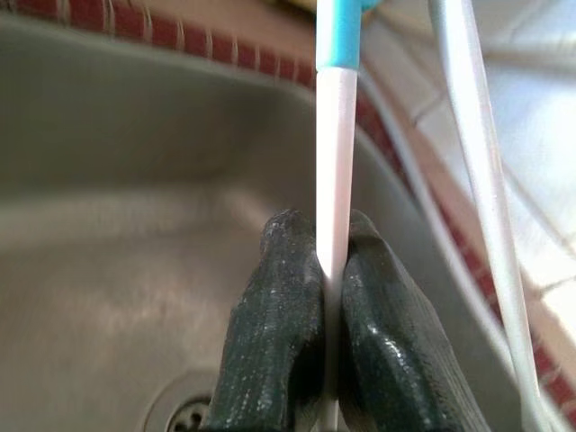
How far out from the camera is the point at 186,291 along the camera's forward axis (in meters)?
0.298

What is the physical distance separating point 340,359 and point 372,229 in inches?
1.04

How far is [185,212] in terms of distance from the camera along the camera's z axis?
1.076 feet

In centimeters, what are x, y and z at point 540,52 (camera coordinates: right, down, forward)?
(20.3, -12.6, 28.8)

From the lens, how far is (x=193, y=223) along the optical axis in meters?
0.332

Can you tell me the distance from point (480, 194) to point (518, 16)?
296mm

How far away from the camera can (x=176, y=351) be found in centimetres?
26.6

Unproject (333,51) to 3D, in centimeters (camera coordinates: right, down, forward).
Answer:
(0.8, -2.8, 6.4)

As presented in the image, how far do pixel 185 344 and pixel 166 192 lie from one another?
12.7 centimetres

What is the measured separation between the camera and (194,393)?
257mm

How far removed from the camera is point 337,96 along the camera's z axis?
0.065m

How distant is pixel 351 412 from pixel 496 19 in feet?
1.166

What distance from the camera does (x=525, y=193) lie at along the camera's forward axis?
30.6cm

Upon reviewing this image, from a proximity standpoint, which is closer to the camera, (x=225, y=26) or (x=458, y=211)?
(x=225, y=26)

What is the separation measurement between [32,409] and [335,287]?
0.236 metres

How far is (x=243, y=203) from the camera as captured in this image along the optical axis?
1.150 ft

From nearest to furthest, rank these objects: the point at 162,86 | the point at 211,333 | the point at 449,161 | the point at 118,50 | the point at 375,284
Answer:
the point at 375,284, the point at 118,50, the point at 162,86, the point at 211,333, the point at 449,161

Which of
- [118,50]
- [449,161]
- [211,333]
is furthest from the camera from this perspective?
[449,161]

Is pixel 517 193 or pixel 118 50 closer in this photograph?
pixel 118 50

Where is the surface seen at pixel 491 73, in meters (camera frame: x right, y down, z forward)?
(0.178, -0.119, 0.313)

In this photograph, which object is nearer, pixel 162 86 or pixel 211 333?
pixel 162 86

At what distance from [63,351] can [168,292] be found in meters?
0.081

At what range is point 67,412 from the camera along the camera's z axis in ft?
0.703
